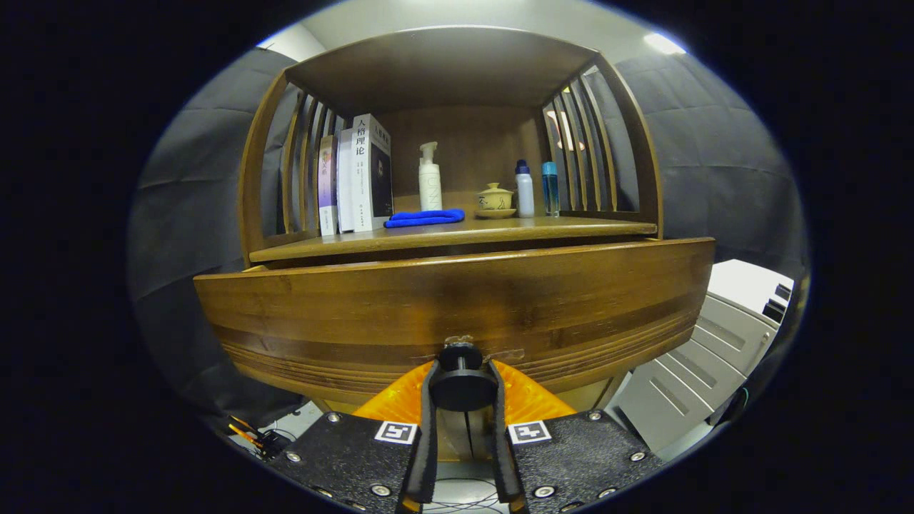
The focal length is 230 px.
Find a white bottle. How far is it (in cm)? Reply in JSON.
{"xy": [430, 175], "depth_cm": 42.7}
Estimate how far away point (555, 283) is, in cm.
14.2
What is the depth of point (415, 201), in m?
0.542
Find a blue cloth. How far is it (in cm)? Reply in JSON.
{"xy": [430, 216], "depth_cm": 40.9}
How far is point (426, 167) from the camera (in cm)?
42.3
